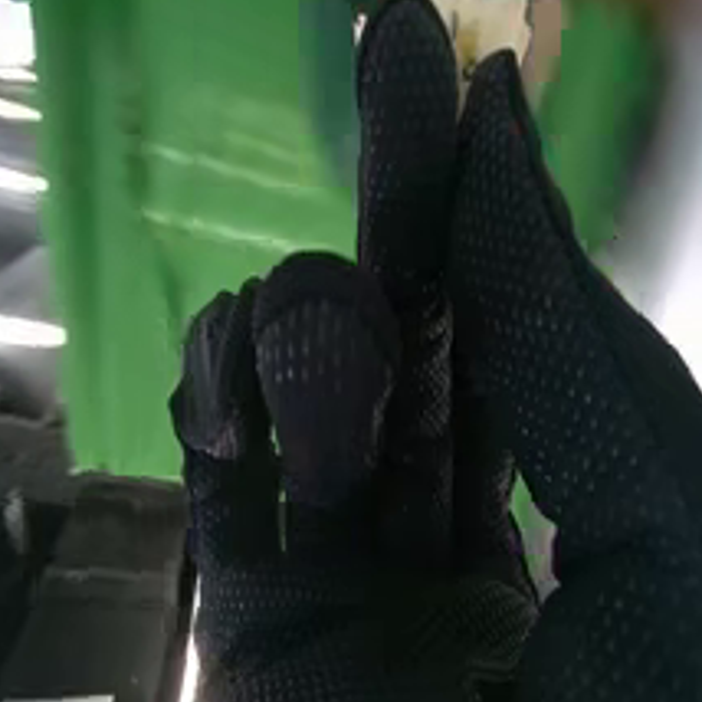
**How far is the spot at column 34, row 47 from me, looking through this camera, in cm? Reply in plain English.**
I'd estimate 94 cm.

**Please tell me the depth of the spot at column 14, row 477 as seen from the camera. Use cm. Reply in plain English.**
Depth: 231 cm.

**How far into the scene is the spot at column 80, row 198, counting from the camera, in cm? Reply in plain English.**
106 cm or so.

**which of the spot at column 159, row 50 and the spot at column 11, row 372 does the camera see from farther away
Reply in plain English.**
The spot at column 11, row 372 is the more distant one.

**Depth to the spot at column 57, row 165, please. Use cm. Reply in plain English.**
It's roughly 102 cm from the lens.

